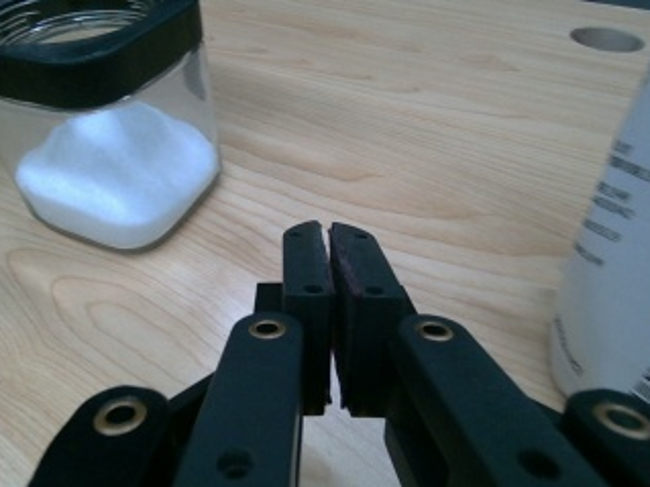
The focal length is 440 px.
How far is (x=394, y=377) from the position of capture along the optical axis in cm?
7.7

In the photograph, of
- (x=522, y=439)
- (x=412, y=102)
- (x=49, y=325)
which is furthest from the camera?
(x=412, y=102)

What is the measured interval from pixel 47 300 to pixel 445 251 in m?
0.157

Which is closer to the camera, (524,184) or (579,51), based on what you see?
(524,184)

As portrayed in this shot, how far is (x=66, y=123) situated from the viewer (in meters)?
0.152

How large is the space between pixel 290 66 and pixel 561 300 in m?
0.240

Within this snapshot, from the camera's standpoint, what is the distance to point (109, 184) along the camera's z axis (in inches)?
6.52

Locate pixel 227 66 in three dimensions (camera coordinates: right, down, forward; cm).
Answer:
(-6.9, -12.4, 30.5)

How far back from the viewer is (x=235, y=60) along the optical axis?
31.3 centimetres

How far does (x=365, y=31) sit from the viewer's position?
0.353 metres

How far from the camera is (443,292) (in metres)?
0.170

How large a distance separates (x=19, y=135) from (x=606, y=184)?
181 millimetres

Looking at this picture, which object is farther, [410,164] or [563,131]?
[563,131]

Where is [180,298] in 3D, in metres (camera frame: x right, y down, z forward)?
(-0.054, 0.021, 0.162)

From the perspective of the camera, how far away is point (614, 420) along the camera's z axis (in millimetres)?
60

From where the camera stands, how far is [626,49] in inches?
13.22

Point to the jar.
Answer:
(86, 123)

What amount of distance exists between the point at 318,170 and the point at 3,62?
13.6 cm
